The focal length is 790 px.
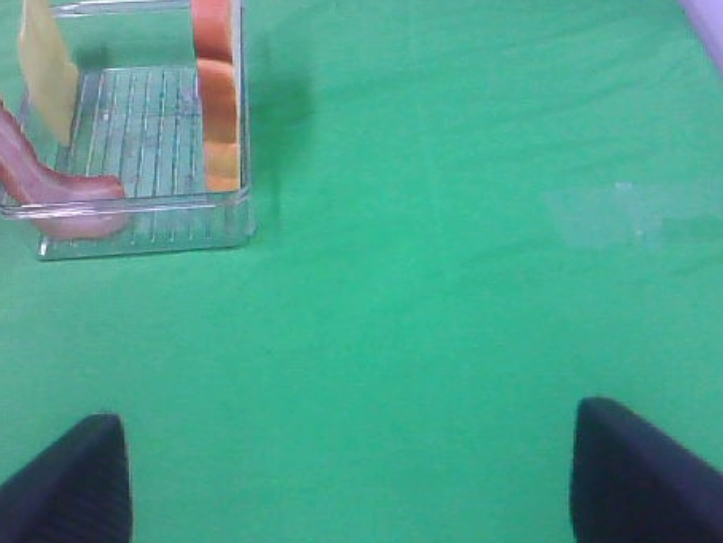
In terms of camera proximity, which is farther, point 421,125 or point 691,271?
point 421,125

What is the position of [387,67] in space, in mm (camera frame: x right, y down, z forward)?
(19, -146, 569)

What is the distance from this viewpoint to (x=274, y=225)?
1.550ft

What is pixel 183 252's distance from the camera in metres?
0.458

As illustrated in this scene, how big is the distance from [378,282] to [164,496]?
6.32 inches

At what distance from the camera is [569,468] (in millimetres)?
382

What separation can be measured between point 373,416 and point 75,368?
6.09 inches

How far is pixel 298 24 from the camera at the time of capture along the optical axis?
59.8 centimetres

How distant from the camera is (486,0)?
623mm

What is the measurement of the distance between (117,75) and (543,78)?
301 millimetres

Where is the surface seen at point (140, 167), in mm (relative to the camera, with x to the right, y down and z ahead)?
(-139, -66, 500)

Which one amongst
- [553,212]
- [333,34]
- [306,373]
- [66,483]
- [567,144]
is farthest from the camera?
[333,34]

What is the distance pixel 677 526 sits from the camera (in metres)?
0.090

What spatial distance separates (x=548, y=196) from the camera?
493 millimetres

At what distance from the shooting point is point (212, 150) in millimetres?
456

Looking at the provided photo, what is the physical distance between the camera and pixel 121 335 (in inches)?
16.59

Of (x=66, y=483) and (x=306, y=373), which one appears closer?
(x=66, y=483)

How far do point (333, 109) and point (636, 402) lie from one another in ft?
0.889

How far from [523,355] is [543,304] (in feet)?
0.121

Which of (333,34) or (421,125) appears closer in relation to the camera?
(421,125)

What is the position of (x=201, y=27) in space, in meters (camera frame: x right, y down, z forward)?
(-0.081, -0.123, 0.399)

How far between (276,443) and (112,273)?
143 mm

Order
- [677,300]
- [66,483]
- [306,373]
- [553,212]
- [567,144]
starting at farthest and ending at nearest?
[567,144]
[553,212]
[677,300]
[306,373]
[66,483]
